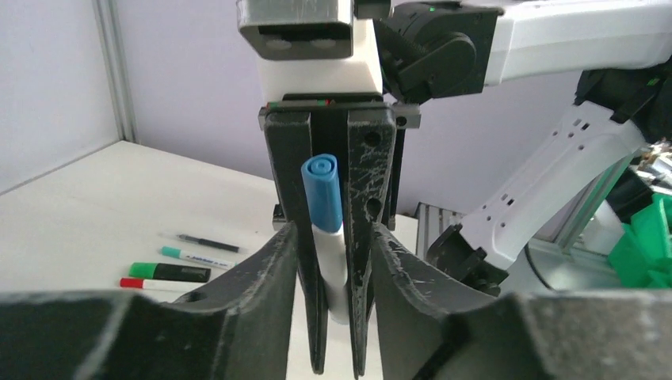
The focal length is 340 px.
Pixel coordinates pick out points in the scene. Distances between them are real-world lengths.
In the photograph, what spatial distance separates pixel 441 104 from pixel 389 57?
0.45 metres

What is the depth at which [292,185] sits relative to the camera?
0.530ft

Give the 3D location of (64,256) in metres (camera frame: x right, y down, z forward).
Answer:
(-0.391, 0.093, 0.482)

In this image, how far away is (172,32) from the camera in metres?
0.69

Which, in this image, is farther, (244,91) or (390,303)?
(244,91)

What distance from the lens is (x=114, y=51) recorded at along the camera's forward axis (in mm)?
721

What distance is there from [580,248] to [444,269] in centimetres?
48.0

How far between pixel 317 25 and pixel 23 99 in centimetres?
72.3

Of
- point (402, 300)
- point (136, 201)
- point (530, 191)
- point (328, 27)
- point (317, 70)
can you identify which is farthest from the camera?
point (136, 201)

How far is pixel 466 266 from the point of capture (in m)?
0.39

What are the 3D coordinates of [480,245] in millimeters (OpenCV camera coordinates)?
(163, 62, 388)

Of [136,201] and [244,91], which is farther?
[244,91]

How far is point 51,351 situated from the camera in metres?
0.03

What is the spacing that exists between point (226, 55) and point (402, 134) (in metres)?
0.63

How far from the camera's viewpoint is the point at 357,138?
0.494 ft

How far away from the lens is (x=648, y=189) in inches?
23.53

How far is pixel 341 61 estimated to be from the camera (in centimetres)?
15.0

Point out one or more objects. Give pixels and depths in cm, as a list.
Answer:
- red-ended pen (133, 282): 45.4 cm
- teal-ended pen (194, 256): 50.8 cm
- blue cap (323, 194): 11.6 cm
- white pen (334, 277): 15.2 cm
- green-capped marker (170, 273): 47.1 cm
